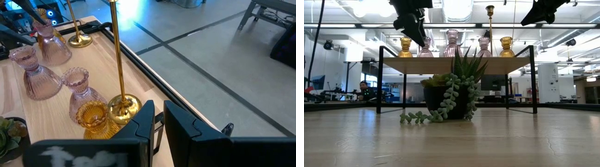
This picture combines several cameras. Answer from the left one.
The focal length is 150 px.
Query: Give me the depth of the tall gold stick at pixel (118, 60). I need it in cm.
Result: 20.5 cm
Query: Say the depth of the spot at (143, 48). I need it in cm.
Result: 217.4 cm
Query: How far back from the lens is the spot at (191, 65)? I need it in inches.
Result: 76.6 in
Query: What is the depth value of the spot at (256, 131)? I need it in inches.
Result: 53.8 in
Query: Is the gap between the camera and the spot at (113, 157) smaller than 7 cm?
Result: yes
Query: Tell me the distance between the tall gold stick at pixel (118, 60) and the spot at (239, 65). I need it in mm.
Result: 2219 mm
